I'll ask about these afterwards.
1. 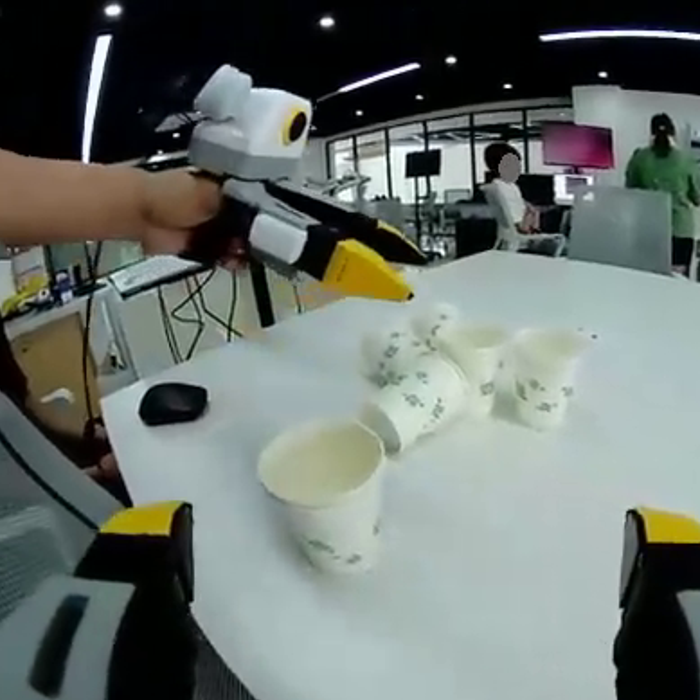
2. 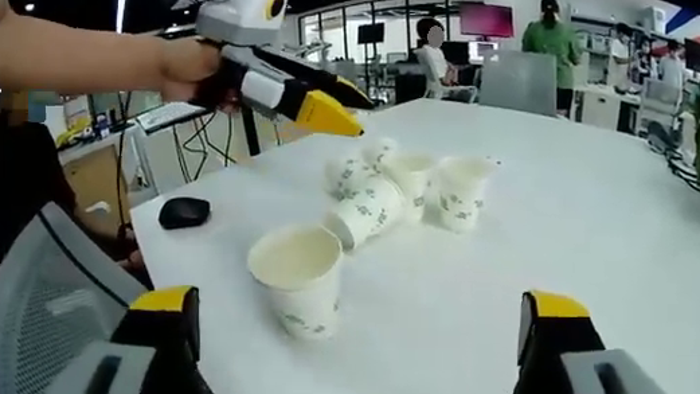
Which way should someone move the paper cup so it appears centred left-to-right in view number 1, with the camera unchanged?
left
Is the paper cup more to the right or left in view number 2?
right
